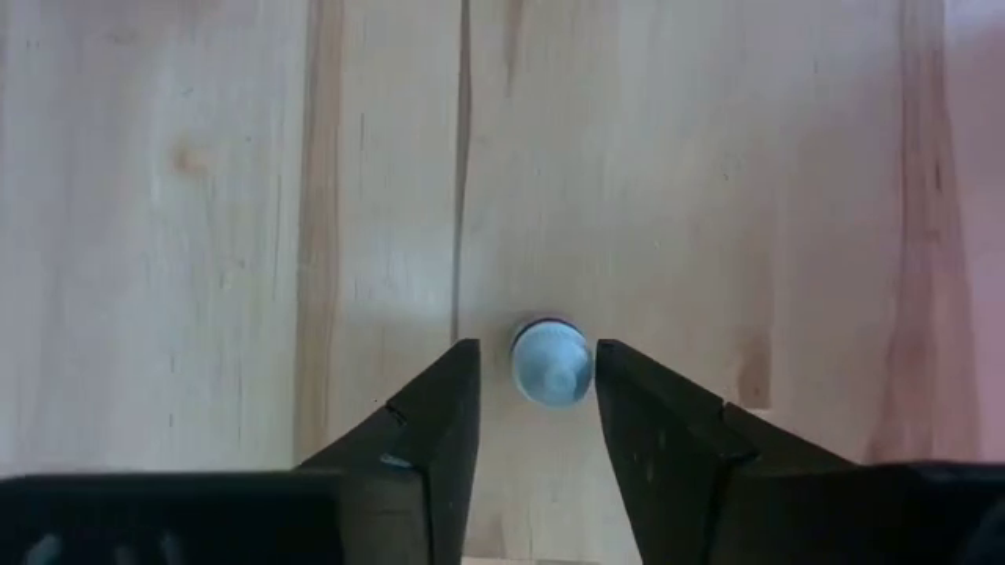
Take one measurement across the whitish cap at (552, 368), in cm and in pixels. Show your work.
True span ~ 2.1 cm
Endpoints: (552, 319), (552, 407)
Span in pixels = 407 - 319 = 88 px
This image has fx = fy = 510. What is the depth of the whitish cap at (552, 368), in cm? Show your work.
Distance = focal length * true span / span in pixels = 510 * 2.1 / 88 = 12.2 cm
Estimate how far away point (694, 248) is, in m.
0.139
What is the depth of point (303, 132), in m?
0.143
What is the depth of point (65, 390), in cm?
14.4
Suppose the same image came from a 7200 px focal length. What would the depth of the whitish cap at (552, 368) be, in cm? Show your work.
Distance = focal length * true span / span in pixels = 7200 * 2.1 / 88 = 171.8 cm
